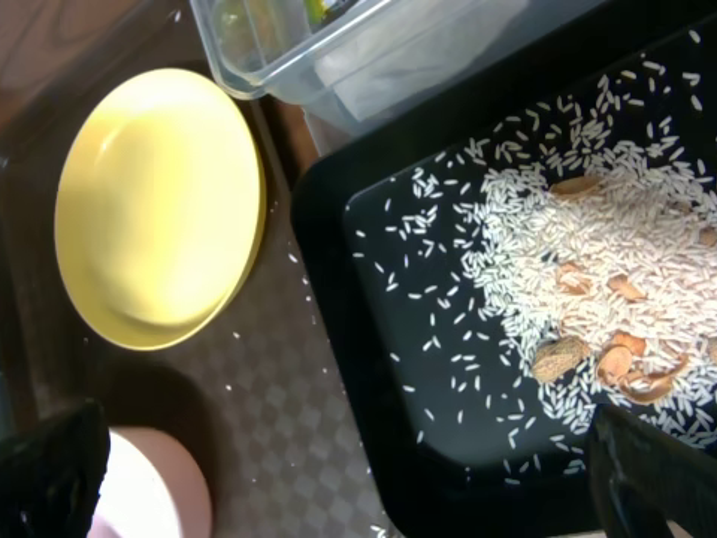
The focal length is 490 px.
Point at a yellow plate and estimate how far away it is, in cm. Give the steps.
Position in the image: (160, 199)
Edges: (159, 70), (159, 347)
Span in the image = 347 - 70 = 277 px
Actual span ≈ 18.1 cm
Depth = focal length · actual span / span in the image = 490 · 18.1 / 277 = 32.0 cm
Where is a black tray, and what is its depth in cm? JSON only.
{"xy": [450, 498], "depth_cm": 23.8}
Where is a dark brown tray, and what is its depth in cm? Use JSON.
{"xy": [241, 393], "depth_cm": 29.8}
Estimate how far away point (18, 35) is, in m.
0.432
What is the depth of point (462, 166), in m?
0.243
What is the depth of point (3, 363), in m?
0.393
